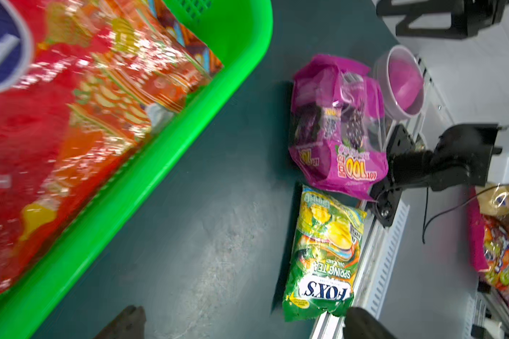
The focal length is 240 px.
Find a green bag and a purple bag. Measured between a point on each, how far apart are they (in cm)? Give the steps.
Green bag: at (326, 246), depth ≈ 32.4 cm
Purple bag: at (336, 128), depth ≈ 29.9 cm
Offset across the image ≈ 14.3 cm
Depth offset = 32.4 - 29.9 = 2.5 cm
Total distance = sqrt(offset across the image^2 + depth offset^2) = sqrt(14.3^2 + 2.5^2) = 14.5 cm
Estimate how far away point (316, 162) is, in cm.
29.9
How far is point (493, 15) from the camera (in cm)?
23.8
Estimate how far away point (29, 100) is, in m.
0.133
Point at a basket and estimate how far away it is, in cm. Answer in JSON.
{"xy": [223, 8], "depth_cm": 23.7}
